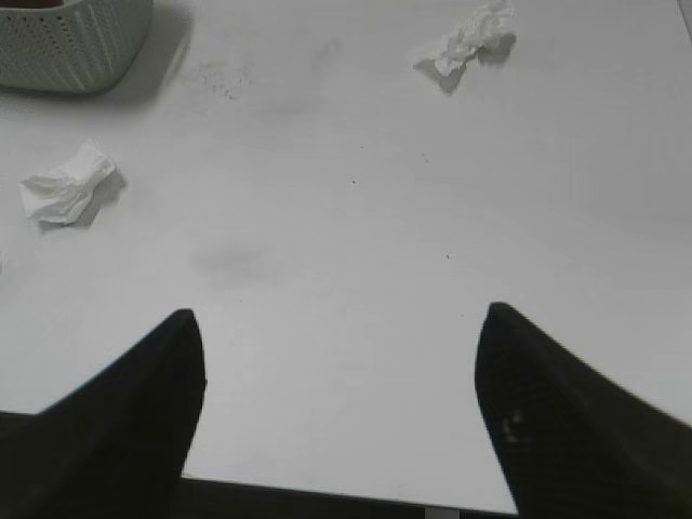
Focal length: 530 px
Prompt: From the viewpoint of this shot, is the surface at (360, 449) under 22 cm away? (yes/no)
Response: No.

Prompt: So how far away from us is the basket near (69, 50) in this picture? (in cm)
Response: 38.8 cm.

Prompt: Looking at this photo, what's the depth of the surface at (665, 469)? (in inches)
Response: 2.5 in.

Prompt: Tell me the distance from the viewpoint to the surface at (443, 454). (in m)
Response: 0.291 m.

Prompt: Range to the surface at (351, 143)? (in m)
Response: 0.410 m.

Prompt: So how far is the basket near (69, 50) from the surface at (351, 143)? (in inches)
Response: 8.5 in.

